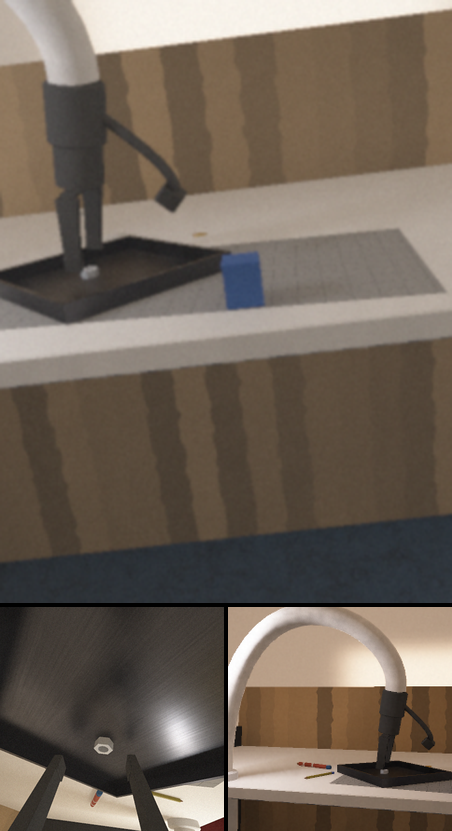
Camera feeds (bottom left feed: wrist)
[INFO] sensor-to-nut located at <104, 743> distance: 130 millimetres
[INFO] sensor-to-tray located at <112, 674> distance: 87 millimetres
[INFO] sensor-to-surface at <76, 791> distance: 300 millimetres
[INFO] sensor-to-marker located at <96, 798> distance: 275 millimetres
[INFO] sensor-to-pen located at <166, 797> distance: 247 millimetres
